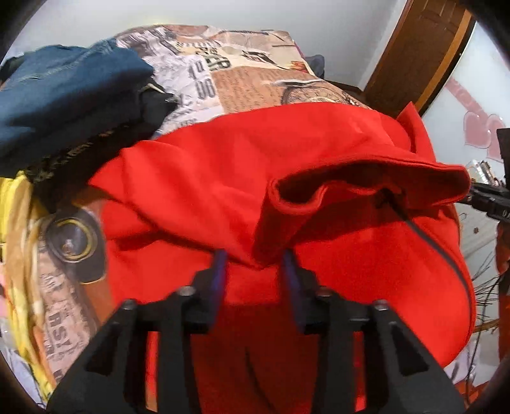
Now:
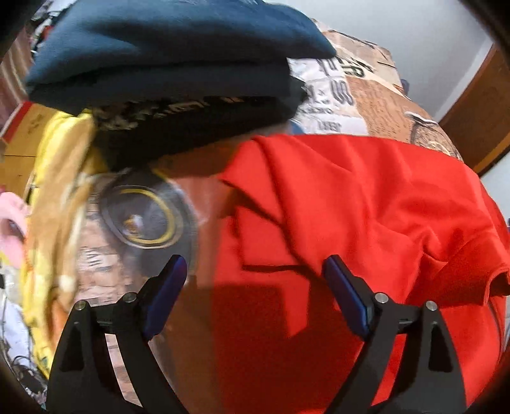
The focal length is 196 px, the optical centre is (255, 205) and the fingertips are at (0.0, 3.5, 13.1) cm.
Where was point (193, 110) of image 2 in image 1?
[84, 151]
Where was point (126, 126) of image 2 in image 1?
[47, 176]
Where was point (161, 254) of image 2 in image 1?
[87, 262]
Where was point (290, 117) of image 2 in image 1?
[157, 128]
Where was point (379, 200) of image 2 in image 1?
[219, 168]
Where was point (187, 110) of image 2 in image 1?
[80, 152]
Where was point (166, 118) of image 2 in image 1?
[69, 163]
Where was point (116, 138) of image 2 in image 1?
[45, 187]
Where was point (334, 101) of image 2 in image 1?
[196, 100]
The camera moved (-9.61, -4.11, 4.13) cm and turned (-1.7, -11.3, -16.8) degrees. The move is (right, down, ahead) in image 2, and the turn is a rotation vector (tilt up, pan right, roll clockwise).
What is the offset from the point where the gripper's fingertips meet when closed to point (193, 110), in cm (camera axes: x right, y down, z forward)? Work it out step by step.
Match in image 1: (84, 151)
Lens distortion: too large to triangulate
Estimated depth ≈ 17.3 cm
Right of the camera ≈ -6.2 cm
Down from the camera ≈ -9.6 cm
From the fingertips = (right, down, depth) − fingertips = (-6.2, -9.6, 17.3) − (0.0, 3.5, 13.1) = (-6.2, -13.1, 4.2) cm
If I closed now, would that point be between the fingertips? no
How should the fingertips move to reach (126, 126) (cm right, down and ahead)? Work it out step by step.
Match in image 1: (47, 176)
Lens distortion: too large to triangulate
Estimated depth ≈ 15.5 cm
Right of the camera ≈ -13.1 cm
Down from the camera ≈ -8.0 cm
From the fingertips = (right, down, depth) − fingertips = (-13.1, -8.0, 15.5) − (0.0, 3.5, 13.1) = (-13.1, -11.5, 2.4) cm
If I closed now, would that point be between the fingertips? no
